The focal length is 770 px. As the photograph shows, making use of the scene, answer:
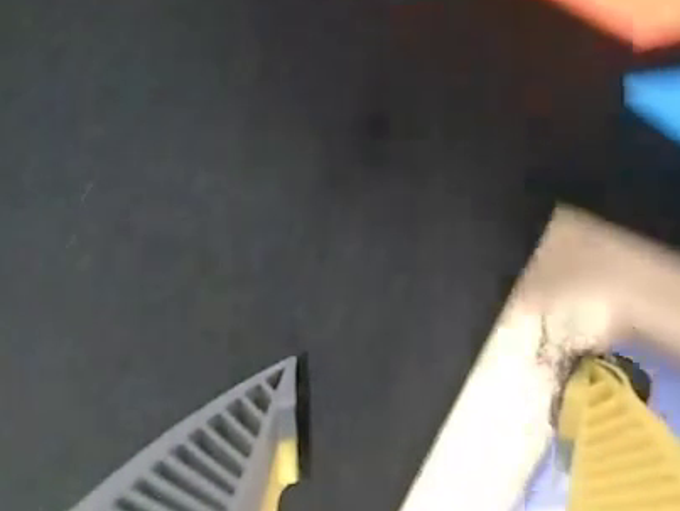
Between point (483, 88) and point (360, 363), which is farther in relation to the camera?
point (360, 363)

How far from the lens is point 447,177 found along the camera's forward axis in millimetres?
139

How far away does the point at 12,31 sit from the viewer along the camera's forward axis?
153 mm

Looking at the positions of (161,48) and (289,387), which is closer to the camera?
(289,387)

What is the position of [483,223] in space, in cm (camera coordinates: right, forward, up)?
(2.6, 14.0, 0.6)

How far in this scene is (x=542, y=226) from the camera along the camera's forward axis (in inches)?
5.42

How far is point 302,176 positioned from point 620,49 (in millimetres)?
59

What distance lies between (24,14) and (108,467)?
99 mm

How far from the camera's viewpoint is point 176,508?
3.58 inches

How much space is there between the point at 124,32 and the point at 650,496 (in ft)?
0.39

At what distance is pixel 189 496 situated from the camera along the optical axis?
93 mm

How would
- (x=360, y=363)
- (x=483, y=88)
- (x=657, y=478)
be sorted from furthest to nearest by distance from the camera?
(x=360, y=363) → (x=483, y=88) → (x=657, y=478)

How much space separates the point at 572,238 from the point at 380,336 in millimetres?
41

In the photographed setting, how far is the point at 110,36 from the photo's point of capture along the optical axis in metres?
0.15

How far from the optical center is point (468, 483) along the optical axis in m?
0.16

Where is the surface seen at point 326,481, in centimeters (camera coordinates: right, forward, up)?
(-0.3, 16.3, -4.8)

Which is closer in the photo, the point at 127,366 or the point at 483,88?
the point at 483,88

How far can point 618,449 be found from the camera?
0.332ft

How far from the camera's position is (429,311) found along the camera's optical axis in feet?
0.48

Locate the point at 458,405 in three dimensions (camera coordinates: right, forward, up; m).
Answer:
(0.023, 0.151, -0.030)

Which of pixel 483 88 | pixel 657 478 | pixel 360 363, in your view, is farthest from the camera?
pixel 360 363

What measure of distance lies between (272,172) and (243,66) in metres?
0.02
